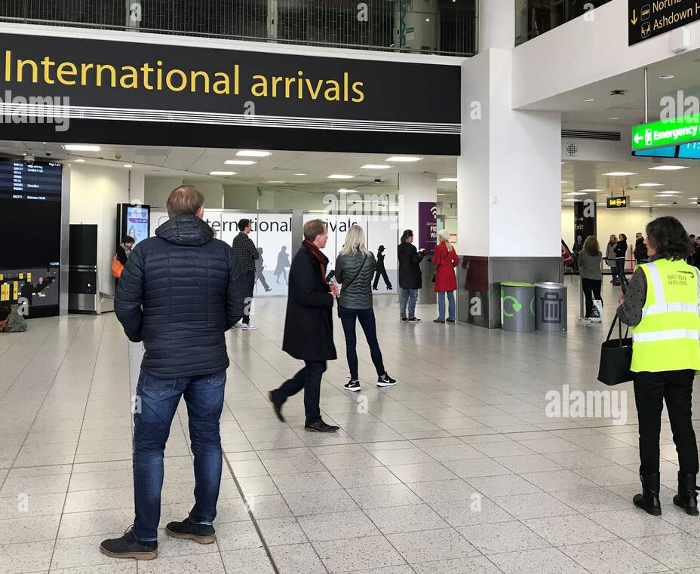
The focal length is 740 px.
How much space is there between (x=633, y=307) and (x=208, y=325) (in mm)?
2164

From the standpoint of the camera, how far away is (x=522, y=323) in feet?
38.2

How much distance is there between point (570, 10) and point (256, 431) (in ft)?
25.8

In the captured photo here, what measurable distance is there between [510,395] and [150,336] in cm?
446

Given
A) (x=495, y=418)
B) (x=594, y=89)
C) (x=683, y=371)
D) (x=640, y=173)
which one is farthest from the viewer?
(x=640, y=173)

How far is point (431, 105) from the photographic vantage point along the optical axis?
1269cm

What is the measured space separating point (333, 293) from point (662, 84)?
608 centimetres

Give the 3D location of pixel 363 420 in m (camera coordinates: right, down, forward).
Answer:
(0.11, 1.07, 6.05)

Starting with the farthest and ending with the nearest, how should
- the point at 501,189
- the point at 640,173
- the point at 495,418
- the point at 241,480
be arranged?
the point at 640,173 > the point at 501,189 > the point at 495,418 > the point at 241,480

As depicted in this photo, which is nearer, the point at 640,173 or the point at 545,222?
the point at 545,222

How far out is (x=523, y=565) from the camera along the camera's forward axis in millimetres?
3327

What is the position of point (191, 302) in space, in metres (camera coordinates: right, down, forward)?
(-0.71, 0.07, 3.34)

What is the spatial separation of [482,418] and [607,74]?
533 centimetres

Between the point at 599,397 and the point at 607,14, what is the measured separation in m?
5.16

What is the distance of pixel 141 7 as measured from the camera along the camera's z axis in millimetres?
11517

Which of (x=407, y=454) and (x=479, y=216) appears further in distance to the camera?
(x=479, y=216)

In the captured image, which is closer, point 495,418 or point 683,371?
point 683,371

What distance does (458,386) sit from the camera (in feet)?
24.4

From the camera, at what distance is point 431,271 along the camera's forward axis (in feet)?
56.8

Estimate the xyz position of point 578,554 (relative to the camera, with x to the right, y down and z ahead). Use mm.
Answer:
(1039, 1215, 3437)

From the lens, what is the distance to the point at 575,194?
90.8 feet

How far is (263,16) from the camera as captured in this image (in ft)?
39.7

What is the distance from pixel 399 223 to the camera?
1736 centimetres
